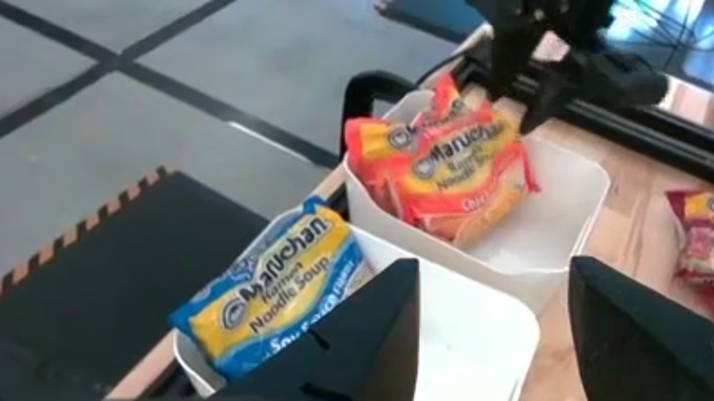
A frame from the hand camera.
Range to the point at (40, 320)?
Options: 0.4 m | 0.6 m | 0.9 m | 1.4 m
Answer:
1.4 m
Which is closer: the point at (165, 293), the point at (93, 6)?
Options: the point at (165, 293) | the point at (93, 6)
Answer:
the point at (165, 293)
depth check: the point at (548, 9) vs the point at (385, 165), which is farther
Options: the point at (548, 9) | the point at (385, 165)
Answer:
the point at (385, 165)
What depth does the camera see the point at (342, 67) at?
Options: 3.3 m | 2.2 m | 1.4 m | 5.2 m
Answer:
2.2 m
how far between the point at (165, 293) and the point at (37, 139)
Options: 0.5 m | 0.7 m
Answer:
0.7 m
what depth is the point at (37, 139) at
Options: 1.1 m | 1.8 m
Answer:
1.8 m
